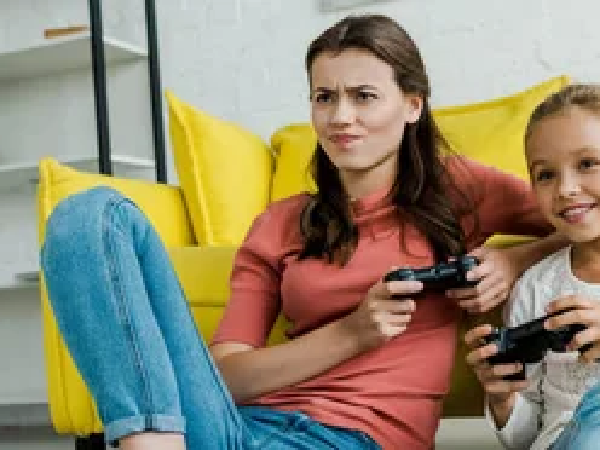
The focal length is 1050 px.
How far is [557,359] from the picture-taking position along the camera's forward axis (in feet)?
3.52

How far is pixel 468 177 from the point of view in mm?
1298

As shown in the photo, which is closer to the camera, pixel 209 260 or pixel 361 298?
pixel 361 298

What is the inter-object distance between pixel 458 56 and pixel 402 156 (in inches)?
57.8

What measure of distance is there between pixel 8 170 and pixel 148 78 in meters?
0.47

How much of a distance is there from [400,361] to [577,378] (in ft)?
0.71

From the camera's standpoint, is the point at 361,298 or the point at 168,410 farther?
the point at 361,298

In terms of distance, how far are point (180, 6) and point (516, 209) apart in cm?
198

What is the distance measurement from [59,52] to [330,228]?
1900mm

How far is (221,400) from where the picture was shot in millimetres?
1024

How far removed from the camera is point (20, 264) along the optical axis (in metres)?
3.27

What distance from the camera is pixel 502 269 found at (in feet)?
3.86

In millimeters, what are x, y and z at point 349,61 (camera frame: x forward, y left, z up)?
(1207, -57, 187)

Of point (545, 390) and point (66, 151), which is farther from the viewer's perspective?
point (66, 151)

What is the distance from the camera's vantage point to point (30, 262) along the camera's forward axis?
3.26 meters

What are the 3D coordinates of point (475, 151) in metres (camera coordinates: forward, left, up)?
(2.05, -0.34, 0.15)

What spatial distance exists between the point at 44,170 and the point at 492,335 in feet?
3.55

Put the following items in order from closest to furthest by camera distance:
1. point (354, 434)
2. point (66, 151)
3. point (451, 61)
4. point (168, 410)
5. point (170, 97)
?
point (168, 410) → point (354, 434) → point (170, 97) → point (451, 61) → point (66, 151)

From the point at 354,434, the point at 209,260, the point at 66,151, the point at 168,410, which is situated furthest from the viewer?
the point at 66,151

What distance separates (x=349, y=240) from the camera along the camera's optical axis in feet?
4.06

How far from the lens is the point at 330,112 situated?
3.98 feet

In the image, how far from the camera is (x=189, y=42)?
305cm

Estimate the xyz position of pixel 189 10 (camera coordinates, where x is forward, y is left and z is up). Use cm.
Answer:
(305, 31, 61)
